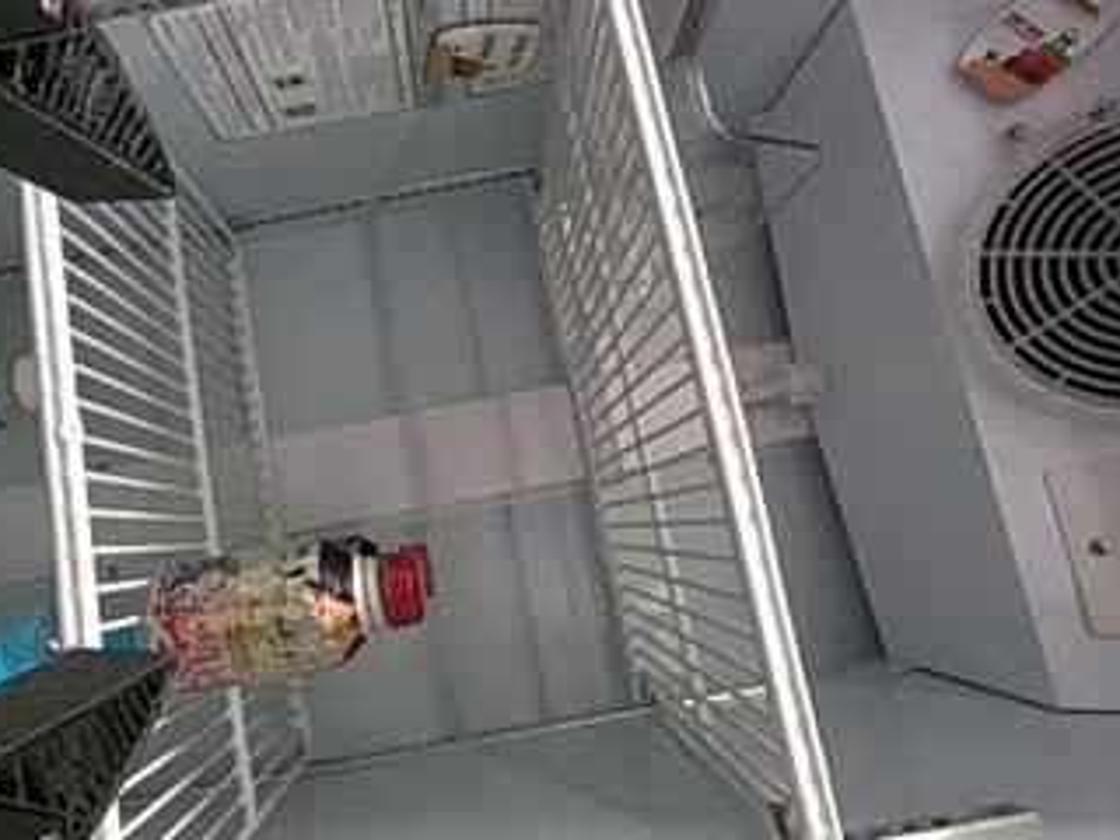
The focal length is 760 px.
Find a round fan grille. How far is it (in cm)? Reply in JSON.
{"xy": [1100, 246], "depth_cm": 40.9}
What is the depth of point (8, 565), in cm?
65.3
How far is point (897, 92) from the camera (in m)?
0.482
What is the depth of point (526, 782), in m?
0.493
